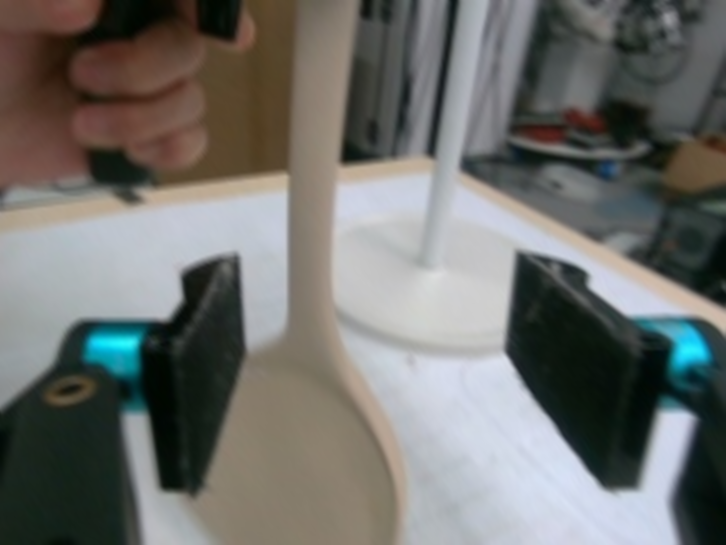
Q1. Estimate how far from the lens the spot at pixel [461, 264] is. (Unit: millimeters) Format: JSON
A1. {"value_mm": 433}

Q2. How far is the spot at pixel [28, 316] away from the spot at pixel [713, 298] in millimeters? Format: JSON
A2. {"value_mm": 1732}

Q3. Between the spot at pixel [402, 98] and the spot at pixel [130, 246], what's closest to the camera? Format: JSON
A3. {"value": "spot at pixel [130, 246]"}

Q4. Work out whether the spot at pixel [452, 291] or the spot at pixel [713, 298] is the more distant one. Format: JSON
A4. {"value": "spot at pixel [713, 298]"}

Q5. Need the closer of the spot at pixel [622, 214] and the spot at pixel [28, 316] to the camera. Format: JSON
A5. {"value": "spot at pixel [28, 316]"}

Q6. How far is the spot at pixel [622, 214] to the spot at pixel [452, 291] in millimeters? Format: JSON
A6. {"value_mm": 2285}

